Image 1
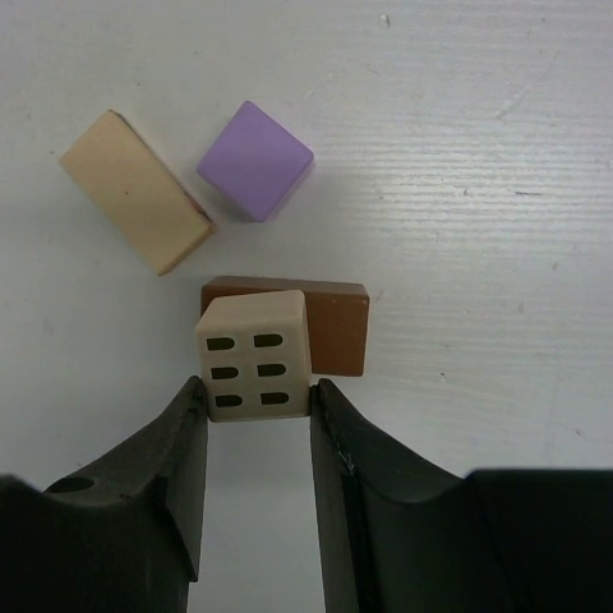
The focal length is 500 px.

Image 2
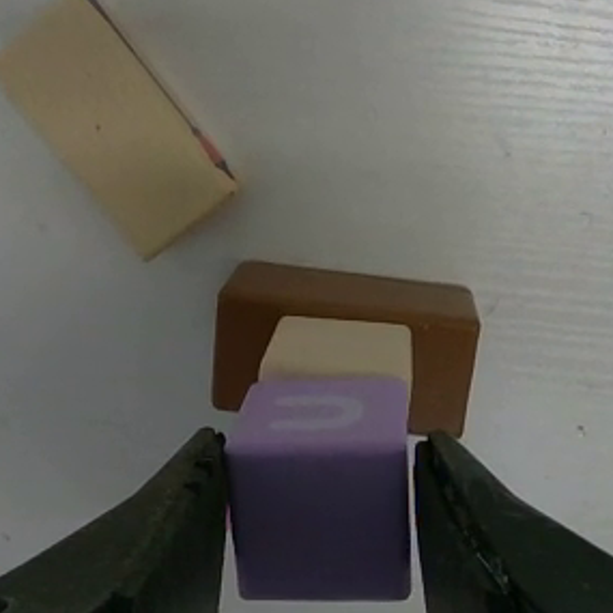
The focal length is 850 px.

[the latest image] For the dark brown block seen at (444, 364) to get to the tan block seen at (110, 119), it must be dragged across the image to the left.
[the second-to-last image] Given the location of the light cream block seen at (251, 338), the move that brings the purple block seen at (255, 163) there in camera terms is 1 millimeter left, 57 millimeters down and 32 millimeters back.
